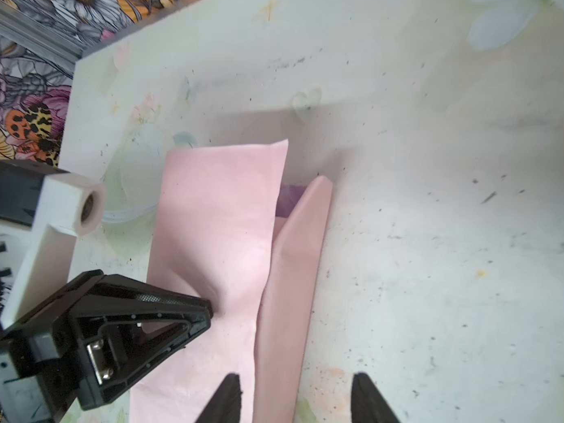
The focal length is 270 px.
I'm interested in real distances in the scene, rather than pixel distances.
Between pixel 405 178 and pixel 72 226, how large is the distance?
23.2 centimetres

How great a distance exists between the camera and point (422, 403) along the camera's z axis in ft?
0.61

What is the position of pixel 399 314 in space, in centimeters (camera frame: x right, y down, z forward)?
(9.2, 7.6, 20.4)

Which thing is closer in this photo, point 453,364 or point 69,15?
point 453,364

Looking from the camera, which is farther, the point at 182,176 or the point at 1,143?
the point at 1,143

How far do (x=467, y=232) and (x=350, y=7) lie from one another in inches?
8.96

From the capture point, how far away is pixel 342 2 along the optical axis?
0.930ft

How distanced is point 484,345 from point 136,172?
1.543ft

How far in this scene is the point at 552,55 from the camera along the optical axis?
0.18m

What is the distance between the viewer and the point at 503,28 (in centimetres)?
20.2

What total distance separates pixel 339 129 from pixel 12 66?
718 millimetres

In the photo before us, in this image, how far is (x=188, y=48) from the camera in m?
0.42

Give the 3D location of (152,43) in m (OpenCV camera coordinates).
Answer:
(-0.206, -0.251, 0.472)

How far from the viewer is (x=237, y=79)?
1.144 feet

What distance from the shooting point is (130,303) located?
0.599ft

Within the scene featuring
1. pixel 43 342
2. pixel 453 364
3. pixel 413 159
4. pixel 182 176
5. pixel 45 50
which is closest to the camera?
pixel 43 342

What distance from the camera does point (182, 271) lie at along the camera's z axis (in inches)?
9.06

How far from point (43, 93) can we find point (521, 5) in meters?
0.83

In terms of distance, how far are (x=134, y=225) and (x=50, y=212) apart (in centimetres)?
27.3

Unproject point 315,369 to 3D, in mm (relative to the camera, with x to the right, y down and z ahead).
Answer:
(30, 132, 232)

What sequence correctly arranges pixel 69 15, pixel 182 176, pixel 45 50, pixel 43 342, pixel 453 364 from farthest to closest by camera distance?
pixel 45 50 > pixel 69 15 > pixel 182 176 > pixel 453 364 > pixel 43 342

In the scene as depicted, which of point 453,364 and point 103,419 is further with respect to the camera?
point 103,419

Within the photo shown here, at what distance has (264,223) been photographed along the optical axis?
192mm
